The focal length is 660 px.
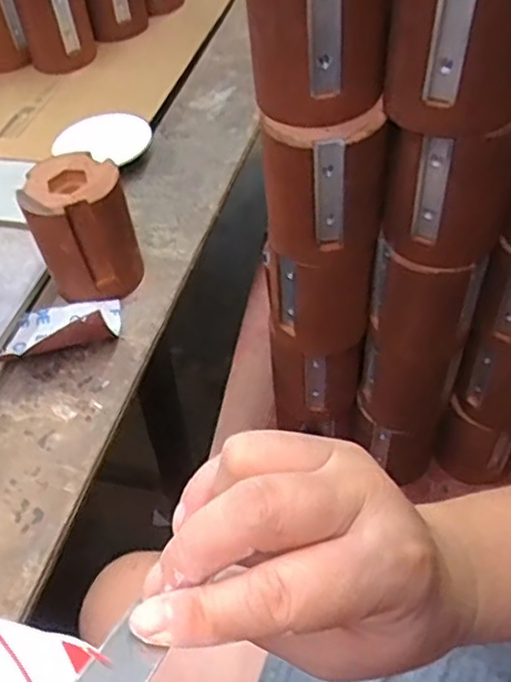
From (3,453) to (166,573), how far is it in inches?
12.49

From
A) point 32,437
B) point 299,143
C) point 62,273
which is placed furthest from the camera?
point 62,273

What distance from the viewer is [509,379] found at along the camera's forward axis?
21.52 inches

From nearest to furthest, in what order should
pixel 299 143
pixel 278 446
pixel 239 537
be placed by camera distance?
pixel 239 537
pixel 278 446
pixel 299 143

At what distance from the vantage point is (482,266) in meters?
0.472

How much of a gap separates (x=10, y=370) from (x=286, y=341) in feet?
0.728

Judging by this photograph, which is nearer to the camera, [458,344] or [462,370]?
[458,344]

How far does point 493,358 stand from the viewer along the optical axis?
548 mm

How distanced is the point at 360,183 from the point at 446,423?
11.41 inches

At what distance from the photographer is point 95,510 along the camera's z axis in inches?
43.03

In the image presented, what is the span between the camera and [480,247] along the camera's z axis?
455 millimetres

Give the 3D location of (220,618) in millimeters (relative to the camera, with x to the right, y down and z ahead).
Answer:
(-9, 72, 171)

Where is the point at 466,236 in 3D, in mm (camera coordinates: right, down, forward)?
(136, -67, 445)

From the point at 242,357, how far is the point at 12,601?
1.473 feet

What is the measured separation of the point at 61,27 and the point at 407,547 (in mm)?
763

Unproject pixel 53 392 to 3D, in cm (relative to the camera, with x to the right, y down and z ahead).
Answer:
(-15.3, 3.9, 49.3)

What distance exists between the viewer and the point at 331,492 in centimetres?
18.7

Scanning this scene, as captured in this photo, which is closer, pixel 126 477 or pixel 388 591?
pixel 388 591

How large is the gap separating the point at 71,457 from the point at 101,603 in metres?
0.107

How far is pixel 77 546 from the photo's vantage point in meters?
1.080

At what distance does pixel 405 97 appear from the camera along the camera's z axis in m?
0.385

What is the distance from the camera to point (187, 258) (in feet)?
1.886
